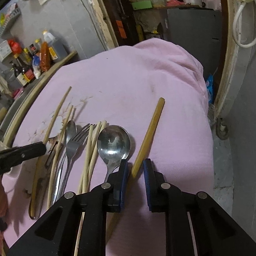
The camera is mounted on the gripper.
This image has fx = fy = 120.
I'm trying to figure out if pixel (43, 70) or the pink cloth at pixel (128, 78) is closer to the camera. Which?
The pink cloth at pixel (128, 78)

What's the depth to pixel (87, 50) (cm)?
61 cm

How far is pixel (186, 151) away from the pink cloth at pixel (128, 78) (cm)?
16 cm

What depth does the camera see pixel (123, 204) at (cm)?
7 cm

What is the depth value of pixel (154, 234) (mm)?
77 mm

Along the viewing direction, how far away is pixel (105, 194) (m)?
0.07 m

